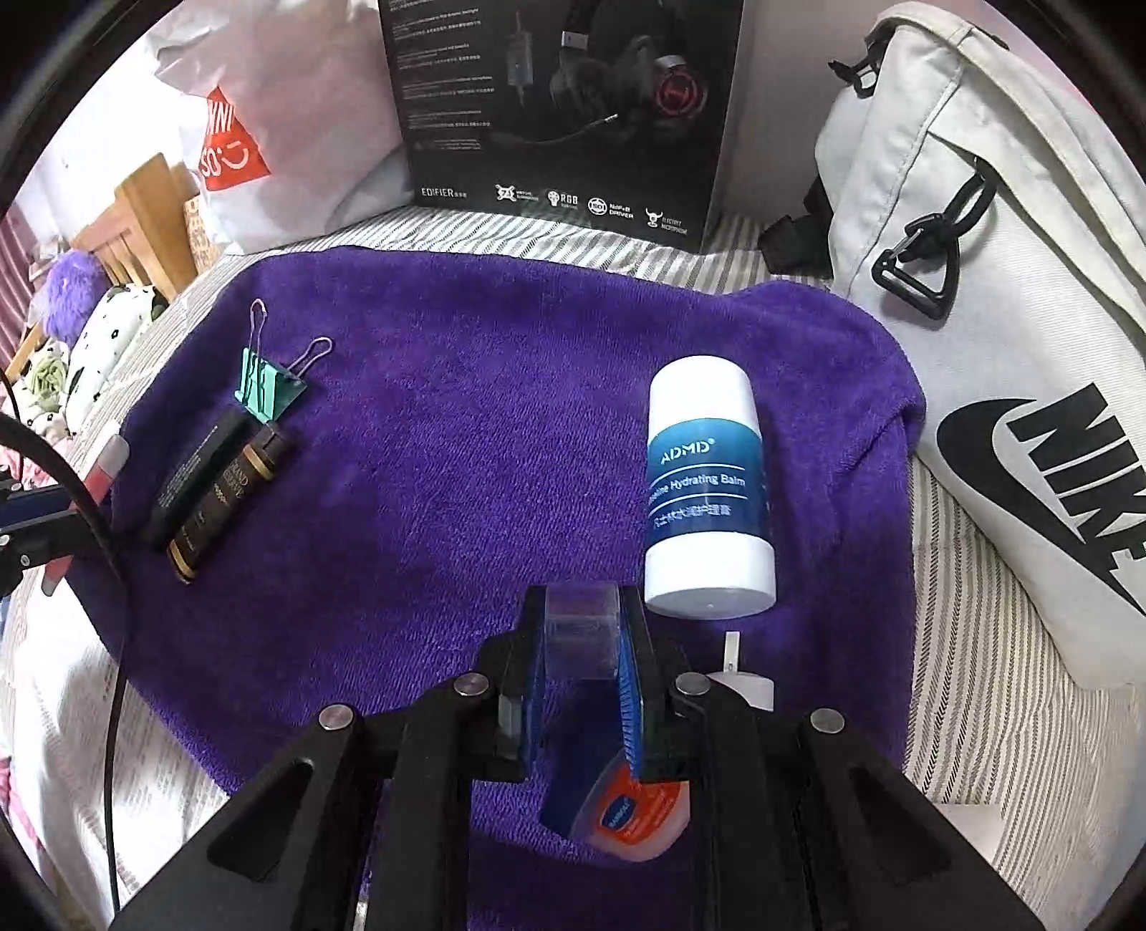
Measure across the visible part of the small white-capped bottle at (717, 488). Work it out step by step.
Physical span ≈ 3.3 cm
Edge pixels: (647, 488), (767, 488)
Apparent span = 767 - 647 = 120 px
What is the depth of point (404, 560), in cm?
13.5
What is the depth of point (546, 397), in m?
0.166
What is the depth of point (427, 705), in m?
0.070
